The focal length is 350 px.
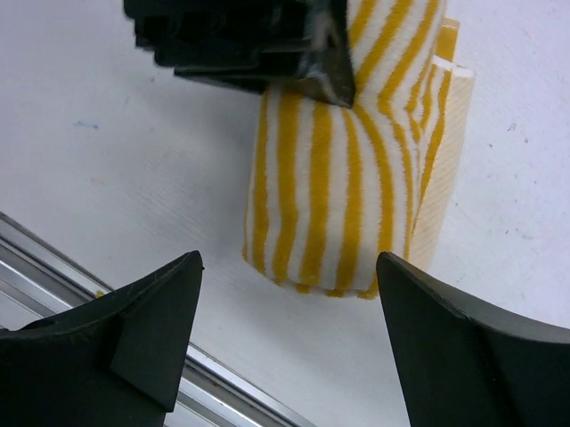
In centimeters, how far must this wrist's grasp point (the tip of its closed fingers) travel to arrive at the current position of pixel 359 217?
4.5

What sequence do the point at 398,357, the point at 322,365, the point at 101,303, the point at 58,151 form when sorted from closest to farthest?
1. the point at 101,303
2. the point at 398,357
3. the point at 58,151
4. the point at 322,365

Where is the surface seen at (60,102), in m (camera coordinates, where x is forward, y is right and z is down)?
(0.229, -0.154, -0.077)

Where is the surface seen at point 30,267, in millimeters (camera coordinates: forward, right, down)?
(241, -182, 34)

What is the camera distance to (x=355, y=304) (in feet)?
0.854

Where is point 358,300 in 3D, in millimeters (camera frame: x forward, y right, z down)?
(260, 49, 60)

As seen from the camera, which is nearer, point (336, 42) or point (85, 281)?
point (336, 42)

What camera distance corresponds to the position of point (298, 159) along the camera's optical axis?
0.167 m

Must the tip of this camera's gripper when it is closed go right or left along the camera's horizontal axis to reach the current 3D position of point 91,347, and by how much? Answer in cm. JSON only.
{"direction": "left", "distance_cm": 3.8}

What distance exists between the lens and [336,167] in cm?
16.8

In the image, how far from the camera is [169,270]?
0.118m

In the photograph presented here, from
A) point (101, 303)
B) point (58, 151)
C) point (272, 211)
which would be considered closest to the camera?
point (101, 303)

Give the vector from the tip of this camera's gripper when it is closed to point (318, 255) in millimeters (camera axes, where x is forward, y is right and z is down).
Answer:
(24, 14, 0)

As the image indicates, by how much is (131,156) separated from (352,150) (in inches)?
6.06

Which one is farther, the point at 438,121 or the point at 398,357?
the point at 438,121

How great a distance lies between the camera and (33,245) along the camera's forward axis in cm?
24.0

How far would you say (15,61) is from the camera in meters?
0.224

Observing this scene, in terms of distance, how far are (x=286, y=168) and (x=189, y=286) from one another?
0.072 m

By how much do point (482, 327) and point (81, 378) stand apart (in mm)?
79

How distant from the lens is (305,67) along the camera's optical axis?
112 millimetres

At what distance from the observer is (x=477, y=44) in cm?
24.2

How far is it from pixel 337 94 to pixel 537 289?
23.3cm

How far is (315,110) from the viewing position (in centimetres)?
16.4

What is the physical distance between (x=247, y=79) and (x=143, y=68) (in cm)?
11.6

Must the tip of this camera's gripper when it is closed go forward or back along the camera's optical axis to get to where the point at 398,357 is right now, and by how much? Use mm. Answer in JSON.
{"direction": "back", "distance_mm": 27}

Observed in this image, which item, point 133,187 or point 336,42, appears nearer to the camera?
point 336,42

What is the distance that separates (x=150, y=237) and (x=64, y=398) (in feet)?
0.627
